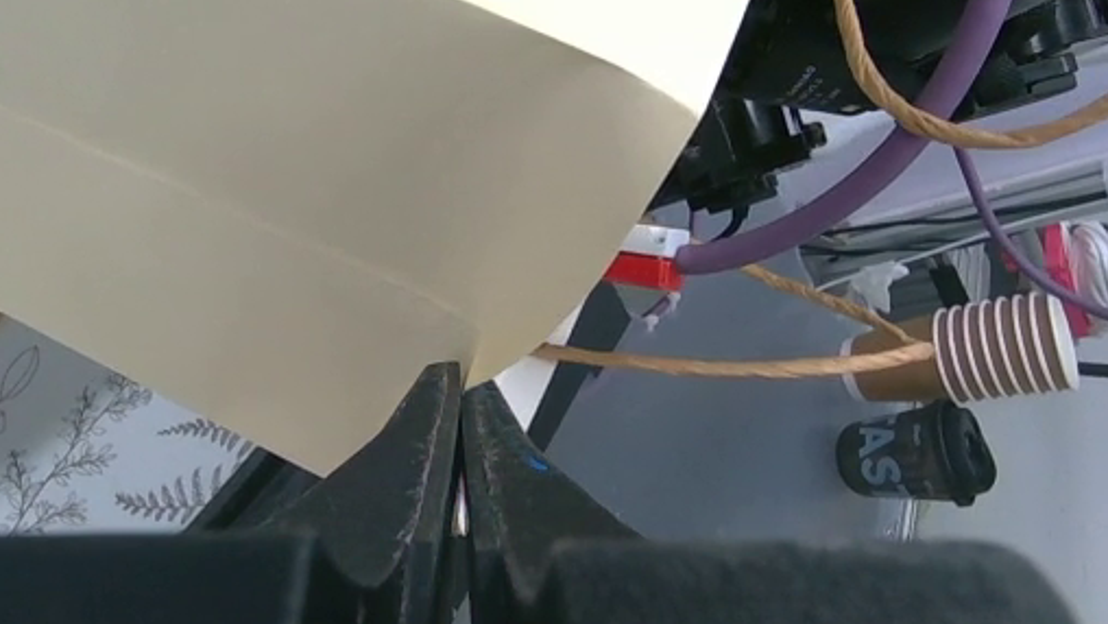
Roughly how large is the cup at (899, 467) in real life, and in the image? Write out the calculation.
True span: about 11.6 cm
Edges: (845, 483), (983, 444)
Apparent span = sqrt((983 - 845)^2 + (483 - 444)^2) = 143 px
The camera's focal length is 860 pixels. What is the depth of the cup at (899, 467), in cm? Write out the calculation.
Distance from the camera = focal length * true span / apparent span = 860 * 11.6 / 143 = 69.8 cm
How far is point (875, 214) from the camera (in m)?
0.78
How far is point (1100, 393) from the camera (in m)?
2.43
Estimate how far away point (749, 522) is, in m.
0.64
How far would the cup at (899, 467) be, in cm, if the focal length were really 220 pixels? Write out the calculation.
Distance from the camera = focal length * true span / apparent span = 220 * 11.6 / 143 = 17.8 cm
